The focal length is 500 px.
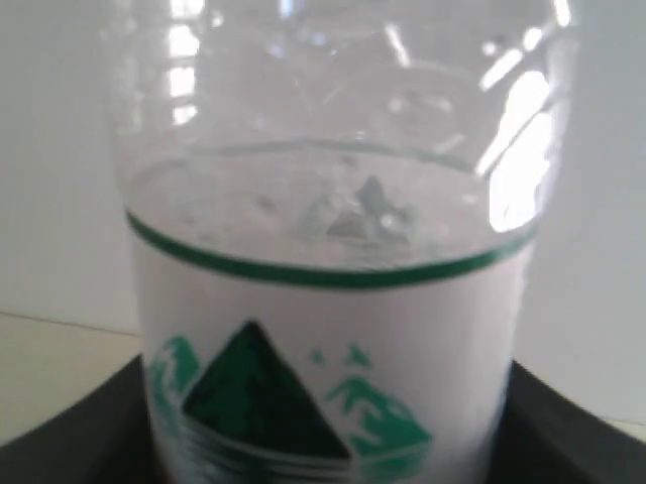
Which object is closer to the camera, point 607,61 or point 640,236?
point 607,61

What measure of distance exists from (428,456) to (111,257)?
47.3 centimetres

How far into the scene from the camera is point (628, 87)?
353 mm

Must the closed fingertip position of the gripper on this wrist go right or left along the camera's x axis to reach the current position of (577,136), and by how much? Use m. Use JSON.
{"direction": "right", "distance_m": 0.192}

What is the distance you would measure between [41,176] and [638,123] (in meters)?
0.469

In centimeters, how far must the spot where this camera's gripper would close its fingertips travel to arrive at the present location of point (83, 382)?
45.5

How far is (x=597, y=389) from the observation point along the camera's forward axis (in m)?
0.521

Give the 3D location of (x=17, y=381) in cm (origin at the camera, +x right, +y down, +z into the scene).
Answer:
(-27.9, 14.8, 46.1)

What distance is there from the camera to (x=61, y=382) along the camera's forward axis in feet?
1.577

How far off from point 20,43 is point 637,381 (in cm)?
63.0

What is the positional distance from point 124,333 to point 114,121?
0.265 metres

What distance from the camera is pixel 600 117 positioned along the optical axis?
366mm

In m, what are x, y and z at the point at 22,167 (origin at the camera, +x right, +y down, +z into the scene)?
(-0.245, -0.044, 0.412)

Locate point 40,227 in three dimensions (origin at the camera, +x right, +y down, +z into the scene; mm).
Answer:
(-252, 6, 451)

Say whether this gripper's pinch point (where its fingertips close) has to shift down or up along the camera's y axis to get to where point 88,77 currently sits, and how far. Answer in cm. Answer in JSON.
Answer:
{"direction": "up", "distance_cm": 14.0}

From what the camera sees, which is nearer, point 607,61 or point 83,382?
point 607,61

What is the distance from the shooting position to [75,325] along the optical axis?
1.756 feet

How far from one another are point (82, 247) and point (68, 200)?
0.056 metres

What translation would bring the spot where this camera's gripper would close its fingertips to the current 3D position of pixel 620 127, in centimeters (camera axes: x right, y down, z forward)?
(22.0, -10.1, 24.9)

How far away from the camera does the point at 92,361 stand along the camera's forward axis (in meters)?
0.513

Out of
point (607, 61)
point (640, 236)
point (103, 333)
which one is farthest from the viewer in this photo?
point (103, 333)

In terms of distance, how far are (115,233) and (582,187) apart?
0.407 metres

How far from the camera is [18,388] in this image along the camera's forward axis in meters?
0.456

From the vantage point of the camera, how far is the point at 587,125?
370 millimetres

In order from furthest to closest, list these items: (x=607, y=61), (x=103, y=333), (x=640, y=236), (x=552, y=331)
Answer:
1. (x=103, y=333)
2. (x=552, y=331)
3. (x=640, y=236)
4. (x=607, y=61)

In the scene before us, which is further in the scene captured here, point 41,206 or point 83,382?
point 83,382

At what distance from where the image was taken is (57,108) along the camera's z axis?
0.386 metres
